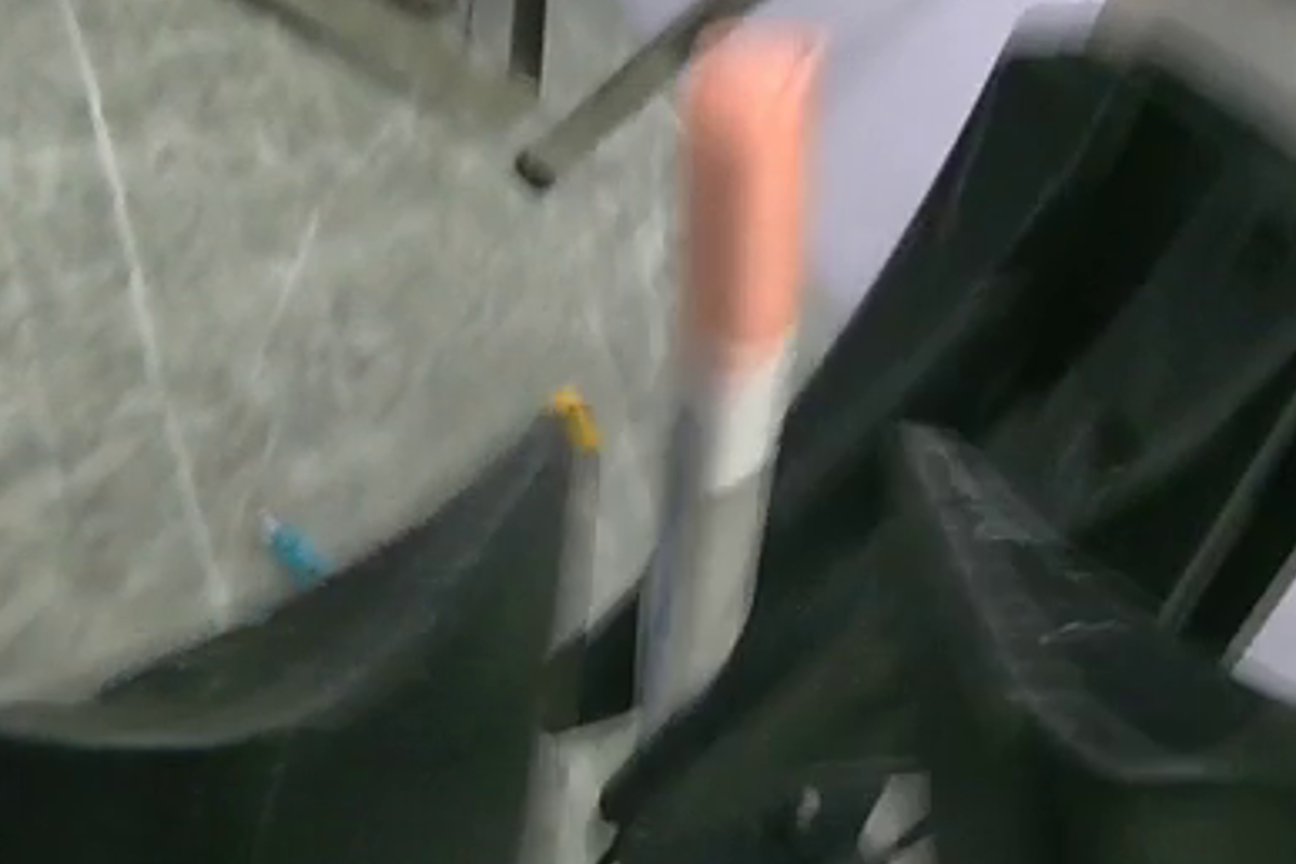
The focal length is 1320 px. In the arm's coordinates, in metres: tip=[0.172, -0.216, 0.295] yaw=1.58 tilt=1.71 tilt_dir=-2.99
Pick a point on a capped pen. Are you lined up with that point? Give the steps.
Capped pen: pixel (701, 520)
Spot straight below the gripper: (740, 449)
Error right in the image ≈ 0.003 m
Error up in the image ≈ -0.004 m
Image right, in the arm's axes = (cos(yaw), sin(yaw)) = (cos(1.58), sin(1.58)) = (-0.009, 1.000)
Image up, in the arm's axes = (-sin(yaw), cos(yaw)) = (-1.000, -0.009)
Move = error right * image right + error up * image up = 0.003 * (-0.009, 1.000) + (-0.004) * (-1.000, -0.009) = (0.004, 0.003) m
Target = tip + move = (0.172, -0.216) + (0.004, 0.003) = (0.176, -0.213) m
Distance to move = sqrt(0.004^2 + 0.003^2) = 0.005 m
Lined up (within 0.02 m)? 0.005 < 0.02, so yes
